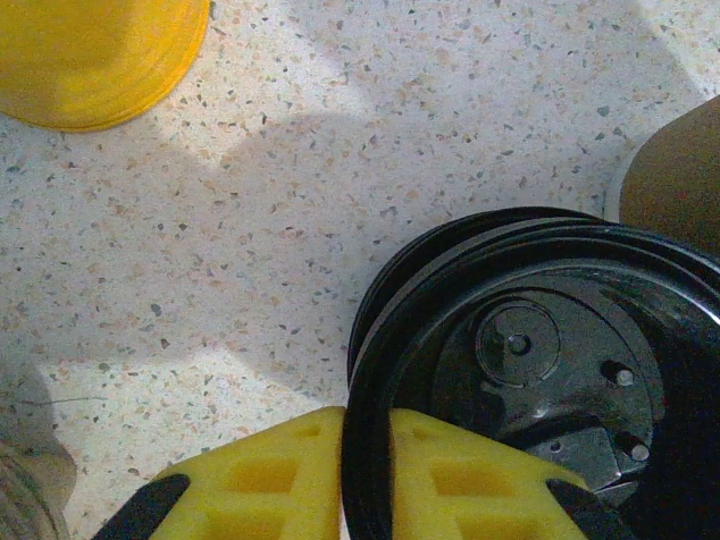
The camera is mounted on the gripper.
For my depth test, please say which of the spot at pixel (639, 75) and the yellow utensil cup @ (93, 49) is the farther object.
spot at pixel (639, 75)

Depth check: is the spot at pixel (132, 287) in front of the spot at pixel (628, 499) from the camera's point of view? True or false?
false

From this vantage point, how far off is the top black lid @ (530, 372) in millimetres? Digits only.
98

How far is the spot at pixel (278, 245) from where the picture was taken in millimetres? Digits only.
151

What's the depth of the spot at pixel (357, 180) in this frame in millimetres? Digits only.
151

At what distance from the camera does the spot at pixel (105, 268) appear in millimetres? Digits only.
149

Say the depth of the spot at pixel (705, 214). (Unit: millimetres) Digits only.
105

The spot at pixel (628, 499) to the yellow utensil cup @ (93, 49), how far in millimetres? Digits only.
169

